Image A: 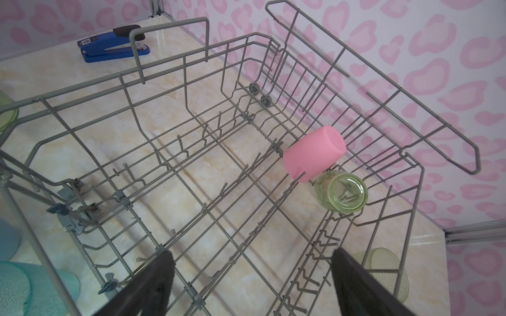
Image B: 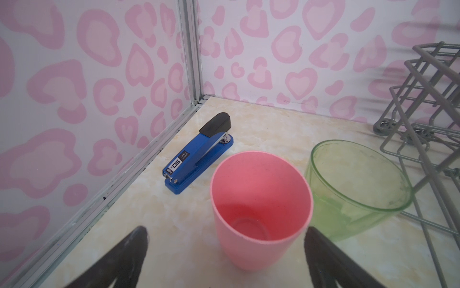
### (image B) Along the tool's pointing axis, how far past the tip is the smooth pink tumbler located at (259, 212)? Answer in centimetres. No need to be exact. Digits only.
8

